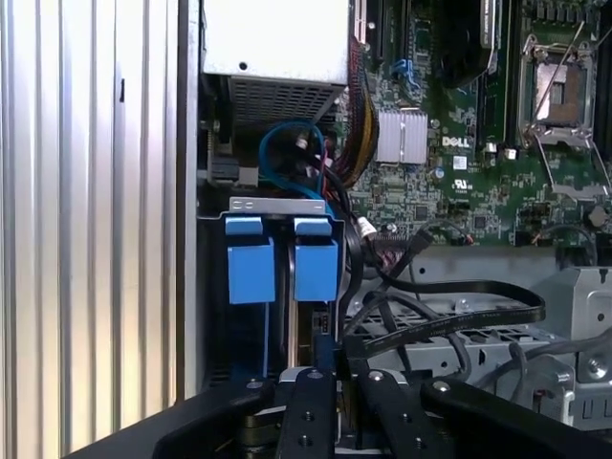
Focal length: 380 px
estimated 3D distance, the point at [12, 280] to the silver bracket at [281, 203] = 25 cm.
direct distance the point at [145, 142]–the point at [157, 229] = 7 cm.
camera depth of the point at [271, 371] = 21 cm.
